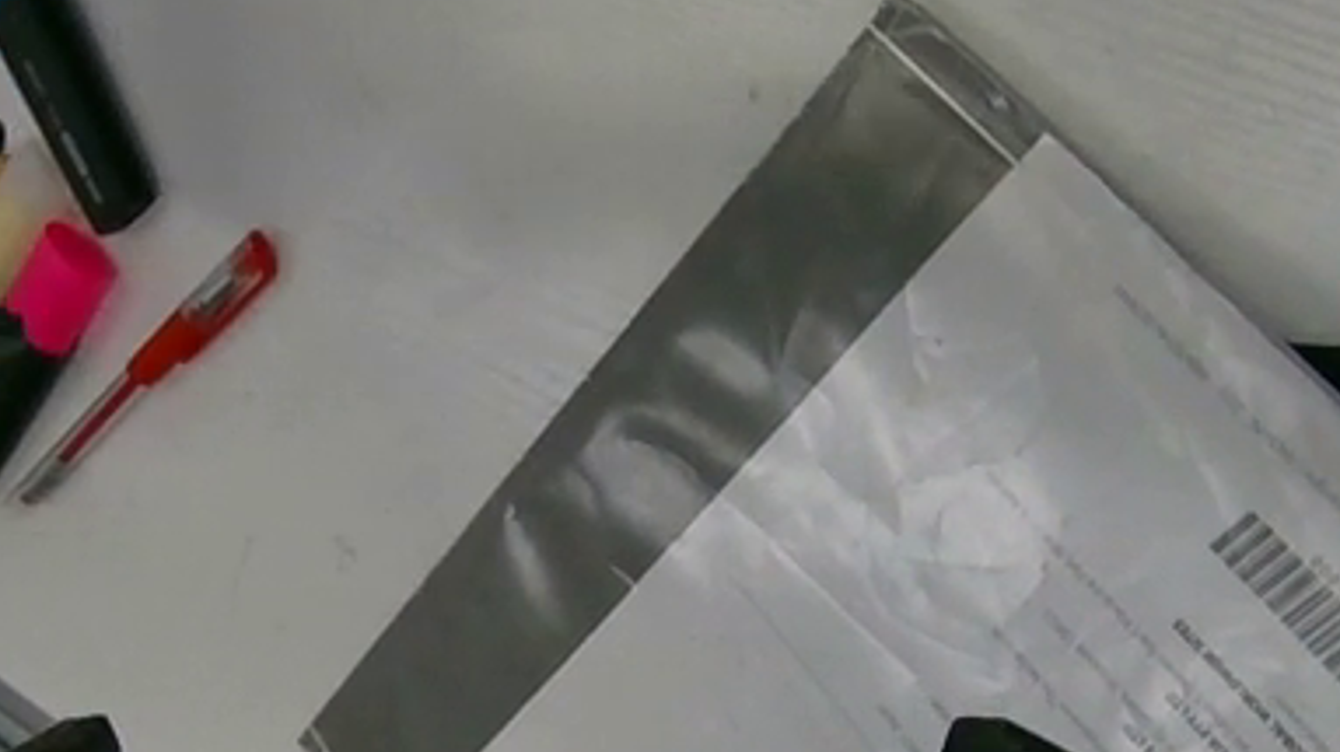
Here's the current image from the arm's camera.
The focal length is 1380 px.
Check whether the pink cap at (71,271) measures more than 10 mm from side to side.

yes

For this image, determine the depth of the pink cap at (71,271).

That's 40.8 cm.

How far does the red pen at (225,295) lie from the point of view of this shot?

It's 38.8 cm away.

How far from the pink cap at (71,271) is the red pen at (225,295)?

Estimated: 5.6 cm.

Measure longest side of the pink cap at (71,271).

About 3.7 cm, I think.

